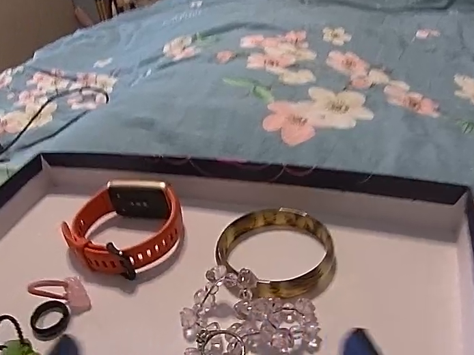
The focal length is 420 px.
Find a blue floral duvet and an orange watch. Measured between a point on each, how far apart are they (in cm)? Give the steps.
Blue floral duvet: at (364, 63), depth ≈ 65.8 cm
Orange watch: at (125, 199), depth ≈ 25.7 cm
Offset in the image plane ≈ 42.5 cm
Depth offset = 65.8 − 25.7 = 40.1 cm
Distance = √(offset in the image plane² + depth offset²) = √(42.5² + 40.1²) = 58.4 cm
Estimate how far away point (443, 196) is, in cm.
20.5
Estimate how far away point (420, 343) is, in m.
0.17
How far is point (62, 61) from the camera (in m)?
1.04
